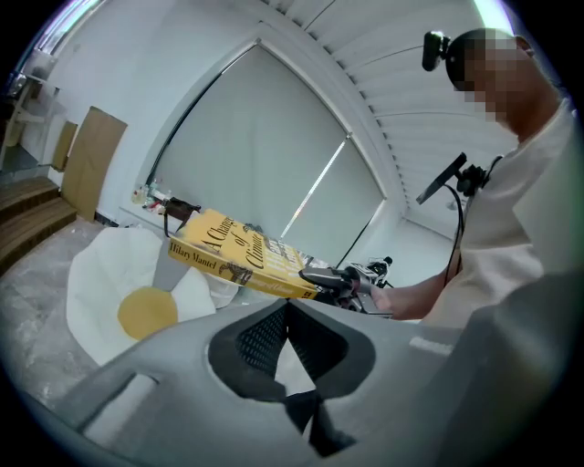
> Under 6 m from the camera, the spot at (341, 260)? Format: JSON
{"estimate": true}
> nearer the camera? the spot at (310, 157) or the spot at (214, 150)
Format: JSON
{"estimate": "spot at (214, 150)"}
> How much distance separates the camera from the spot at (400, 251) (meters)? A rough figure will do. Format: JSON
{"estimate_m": 2.9}
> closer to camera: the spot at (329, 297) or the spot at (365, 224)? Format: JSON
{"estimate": "spot at (329, 297)"}
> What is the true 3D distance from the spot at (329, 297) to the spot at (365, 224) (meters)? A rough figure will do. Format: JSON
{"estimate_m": 3.0}
